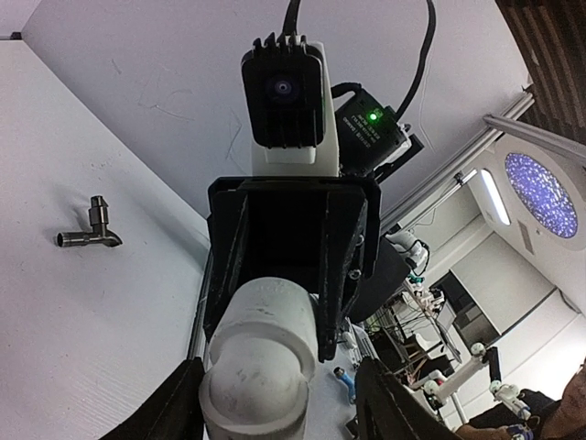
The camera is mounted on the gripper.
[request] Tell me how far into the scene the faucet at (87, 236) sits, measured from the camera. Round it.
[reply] 0.37 m.
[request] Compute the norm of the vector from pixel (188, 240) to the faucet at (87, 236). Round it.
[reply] 0.26 m.
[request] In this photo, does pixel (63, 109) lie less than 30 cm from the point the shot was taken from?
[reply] Nope.
